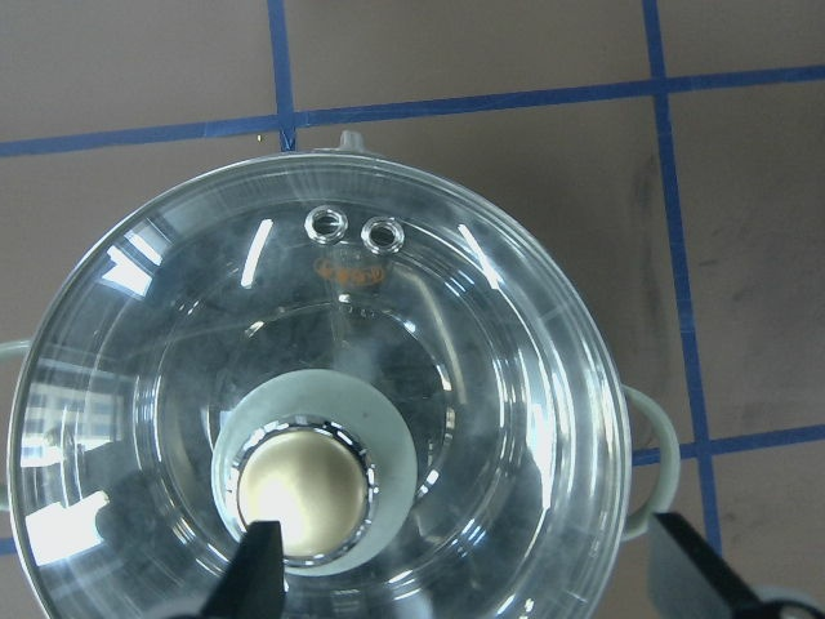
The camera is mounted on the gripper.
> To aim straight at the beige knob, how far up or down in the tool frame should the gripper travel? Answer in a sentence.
That's 0.004 metres up, gripper frame.
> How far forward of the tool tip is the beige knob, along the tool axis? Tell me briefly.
0.017 metres in the pointing direction.
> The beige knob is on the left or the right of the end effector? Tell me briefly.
Left!
